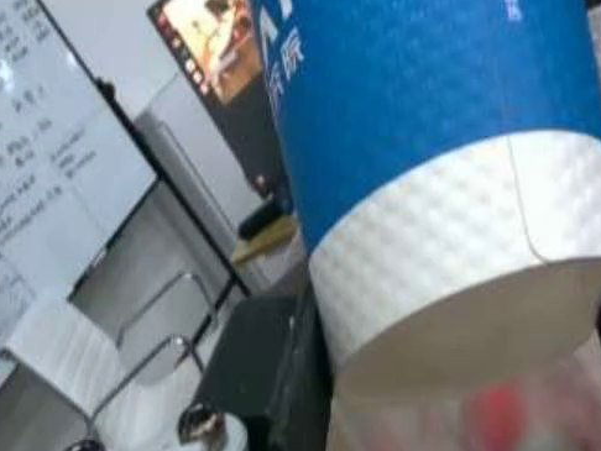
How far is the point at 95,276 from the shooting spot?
2705mm

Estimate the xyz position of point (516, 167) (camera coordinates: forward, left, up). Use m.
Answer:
(0.089, -0.033, 0.007)

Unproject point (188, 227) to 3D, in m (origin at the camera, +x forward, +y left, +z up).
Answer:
(3.032, 0.517, -0.011)

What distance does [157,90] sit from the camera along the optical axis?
2.915 metres

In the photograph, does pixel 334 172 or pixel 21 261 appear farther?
pixel 21 261

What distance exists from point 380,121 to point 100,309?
2735 millimetres

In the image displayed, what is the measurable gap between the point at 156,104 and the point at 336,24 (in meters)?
2.828

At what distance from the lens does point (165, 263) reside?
115.03 inches

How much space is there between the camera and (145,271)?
284.8 centimetres

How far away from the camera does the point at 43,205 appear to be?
2.456m

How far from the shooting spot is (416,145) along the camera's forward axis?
0.308 ft

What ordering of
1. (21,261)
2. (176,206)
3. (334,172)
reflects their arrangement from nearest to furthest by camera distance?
(334,172)
(21,261)
(176,206)

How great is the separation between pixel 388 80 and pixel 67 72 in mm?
2718

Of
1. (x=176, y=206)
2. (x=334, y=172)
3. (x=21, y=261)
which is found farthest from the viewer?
(x=176, y=206)

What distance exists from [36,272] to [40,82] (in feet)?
1.852

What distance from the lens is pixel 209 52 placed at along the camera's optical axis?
1.262 metres

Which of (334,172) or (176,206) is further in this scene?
(176,206)

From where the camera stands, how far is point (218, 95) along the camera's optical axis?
1275 millimetres

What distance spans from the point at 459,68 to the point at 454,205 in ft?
0.055

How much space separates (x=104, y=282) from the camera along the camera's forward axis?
2723 mm

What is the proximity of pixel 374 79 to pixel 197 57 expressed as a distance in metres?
1.201

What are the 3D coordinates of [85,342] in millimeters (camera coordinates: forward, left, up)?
(2144, 694, -294)
